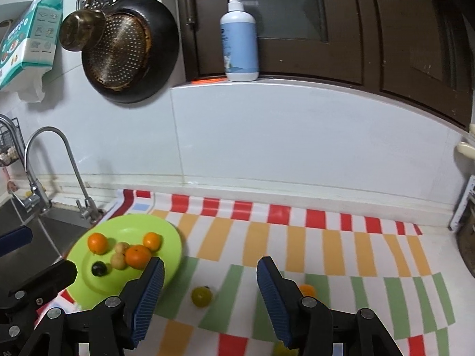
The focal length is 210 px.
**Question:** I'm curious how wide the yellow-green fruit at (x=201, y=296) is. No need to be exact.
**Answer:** around 0.03 meters

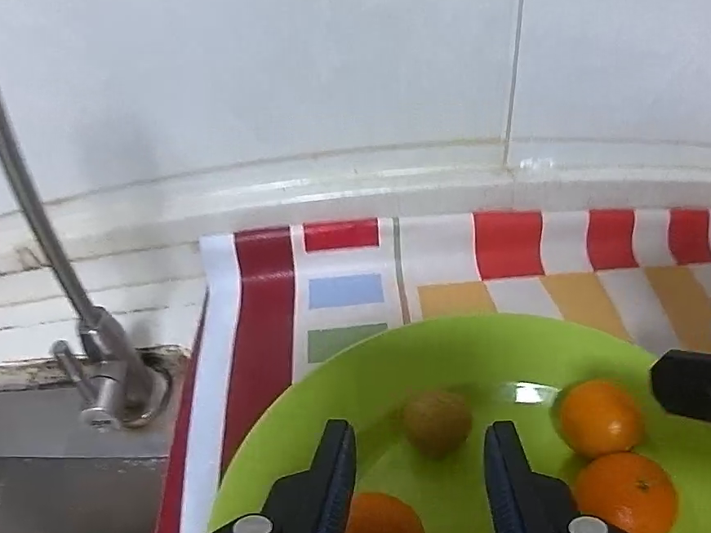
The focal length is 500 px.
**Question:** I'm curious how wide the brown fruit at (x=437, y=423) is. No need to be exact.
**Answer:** around 0.03 meters

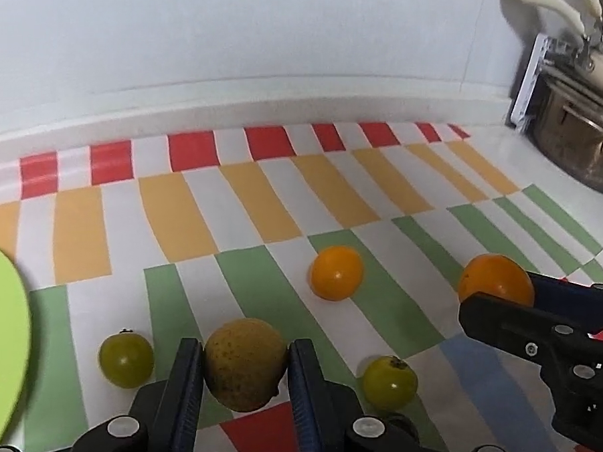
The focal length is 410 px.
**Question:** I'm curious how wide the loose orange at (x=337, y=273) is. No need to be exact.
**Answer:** around 0.03 meters

